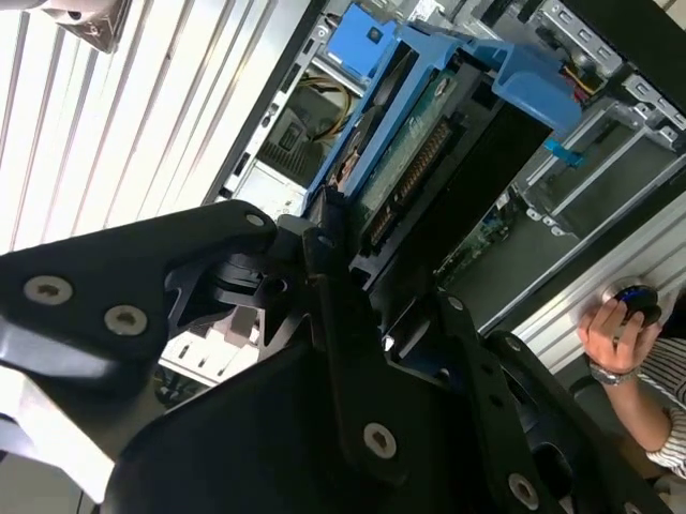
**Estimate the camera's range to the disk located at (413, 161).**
approx. 0.123 m

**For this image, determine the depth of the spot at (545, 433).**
approx. 0.099 m

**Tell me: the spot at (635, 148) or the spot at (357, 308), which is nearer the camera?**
the spot at (357, 308)

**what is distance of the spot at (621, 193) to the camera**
approx. 0.416 m

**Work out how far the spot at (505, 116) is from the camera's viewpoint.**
approx. 0.110 m

